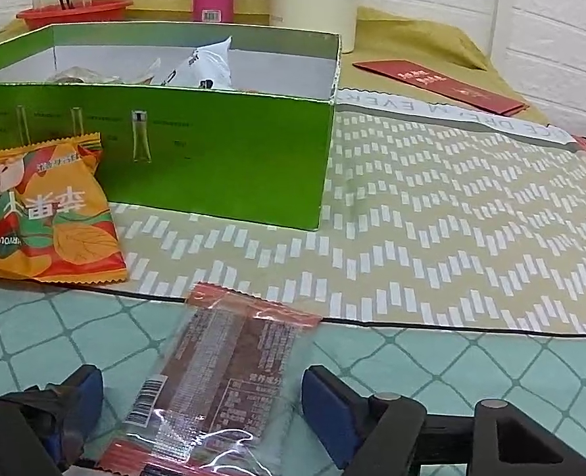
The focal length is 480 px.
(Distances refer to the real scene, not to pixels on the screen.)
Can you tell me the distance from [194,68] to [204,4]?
49.4cm

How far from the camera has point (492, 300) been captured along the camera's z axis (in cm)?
22.3

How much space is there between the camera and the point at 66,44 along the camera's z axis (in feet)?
1.368

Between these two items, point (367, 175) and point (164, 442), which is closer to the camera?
point (164, 442)

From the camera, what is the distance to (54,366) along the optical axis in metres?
0.161

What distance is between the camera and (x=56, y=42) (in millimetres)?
416

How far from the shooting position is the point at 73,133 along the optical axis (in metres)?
0.240

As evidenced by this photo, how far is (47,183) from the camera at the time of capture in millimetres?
224

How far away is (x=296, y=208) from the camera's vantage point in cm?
24.9

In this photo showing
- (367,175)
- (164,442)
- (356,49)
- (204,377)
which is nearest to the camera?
(164,442)

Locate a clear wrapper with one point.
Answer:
(216, 399)

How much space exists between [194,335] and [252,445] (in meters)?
0.053

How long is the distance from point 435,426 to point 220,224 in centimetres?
18.1

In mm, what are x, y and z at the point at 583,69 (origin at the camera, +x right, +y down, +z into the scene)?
(557, -311, 766)

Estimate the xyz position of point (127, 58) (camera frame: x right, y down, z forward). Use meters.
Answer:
(-0.149, -0.170, 0.419)

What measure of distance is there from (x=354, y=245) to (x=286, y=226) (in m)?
0.037

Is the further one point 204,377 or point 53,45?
point 53,45

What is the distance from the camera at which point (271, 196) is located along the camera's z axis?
247 millimetres
